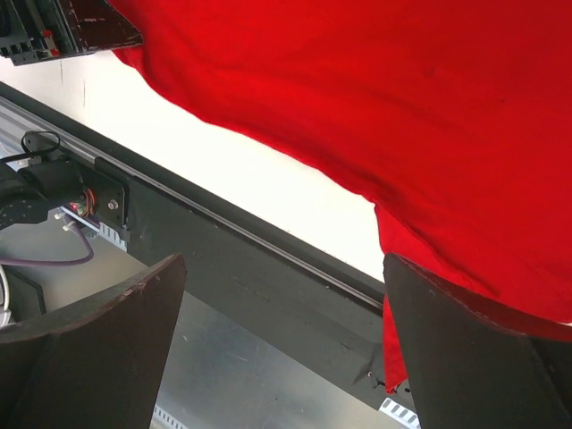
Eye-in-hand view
How big is the sideways gap from the hand to the black rail at pixel (258, 277), and which way? Round it.
left 3 cm
How far must the jaws travel forward to reach the level of the black rail at pixel (258, 277)? Round it.
13 cm
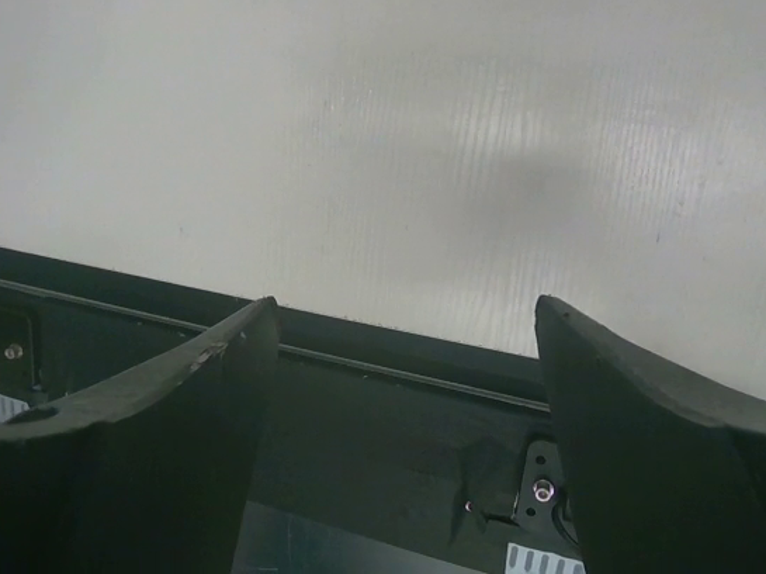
How big is the sideways gap from the hand to the black base rail at pixel (383, 439), and which way? Round it.
left 2 cm
How far must the jaws travel forward to reach the level of the black base rail at pixel (383, 439)? Round it.
6 cm
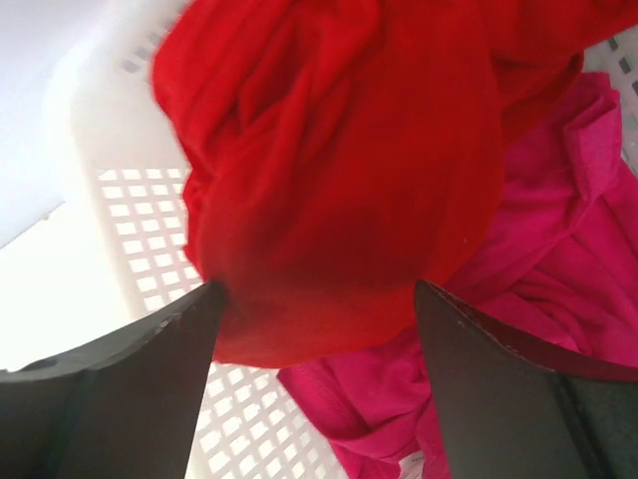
How big is the sideways gap from the hand to the white basket at pixel (151, 230), and which way? Round it.
left 9 cm
How far must the jaws travel forward to reach the level of the white basket at pixel (151, 230)? Round it.
6 cm
